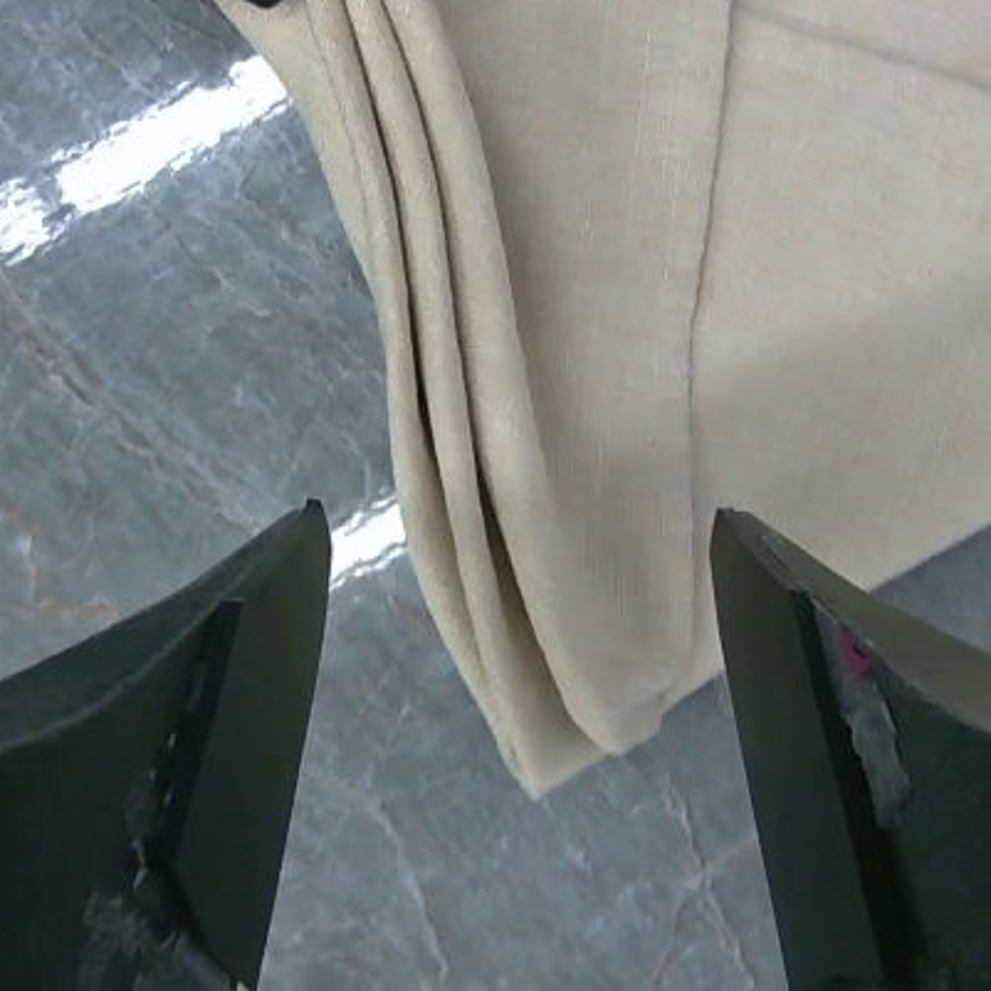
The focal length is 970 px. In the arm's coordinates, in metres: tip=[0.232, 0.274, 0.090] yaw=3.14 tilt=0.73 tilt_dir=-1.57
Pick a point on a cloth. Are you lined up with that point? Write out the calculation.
Cloth: at (819, 169)
Spot straight below the gripper: (522, 473)
Gap right in the image ~ 0.066 m
Gap up in the image ~ 0.062 m
Image right, in the arm's axes = (cos(yaw), sin(yaw)) = (cos(3.14), sin(3.14)) = (-1.000, 0.002)
Image up, in the arm's axes = (-sin(yaw), cos(yaw)) = (-0.002, -1.000)
Move = gap right * image right + gap up * image up = 0.066 * (-1.000, 0.002) + 0.062 * (-0.002, -1.000) = (-0.066, -0.062) m
New position = tip + move = (0.232, 0.274) + (-0.066, -0.062) = (0.166, 0.212) m
Length of the move = sqrt((-0.066)**2 + (-0.062)**2) = 0.091 m
Lined up (within 0.02 m)? 0.091 >= 0.02, so no
